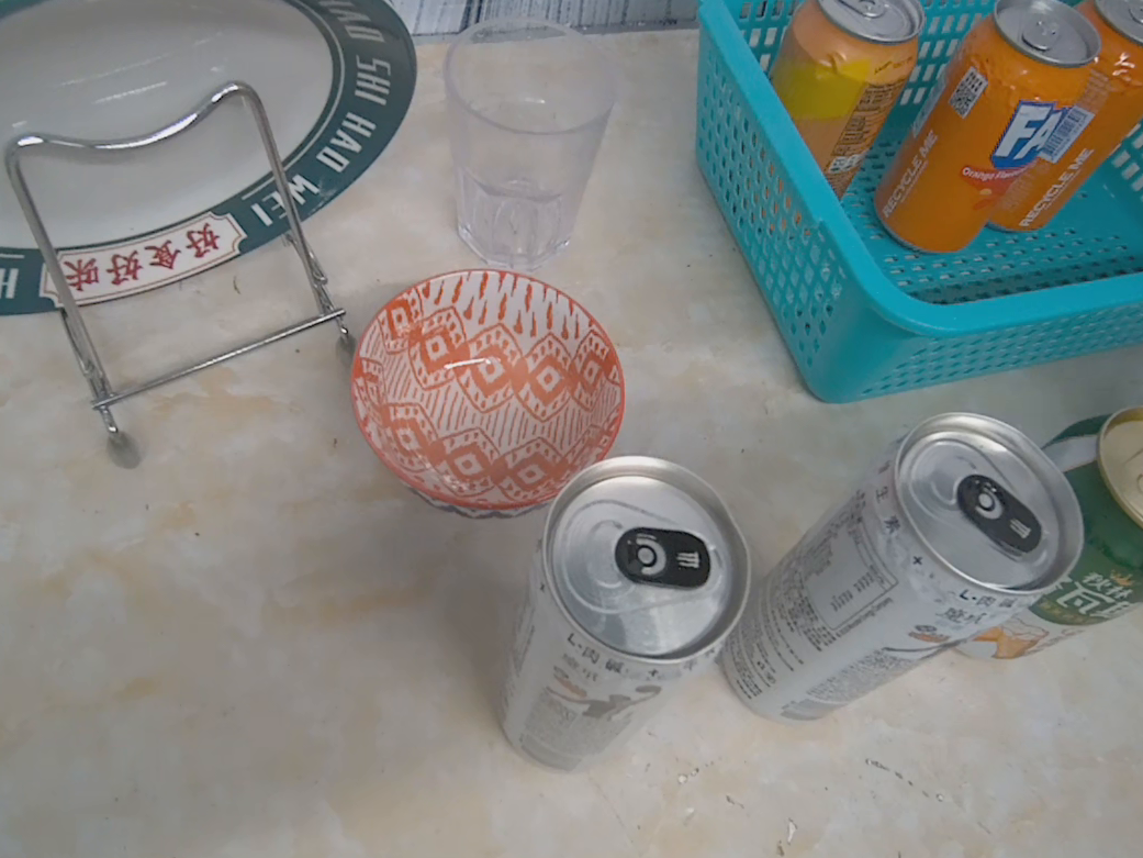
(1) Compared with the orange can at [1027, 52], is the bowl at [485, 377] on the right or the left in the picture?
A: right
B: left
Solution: B
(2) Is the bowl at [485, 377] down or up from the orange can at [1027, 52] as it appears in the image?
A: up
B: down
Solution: B
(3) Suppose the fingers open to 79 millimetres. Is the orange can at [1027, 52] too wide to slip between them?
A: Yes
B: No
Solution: B
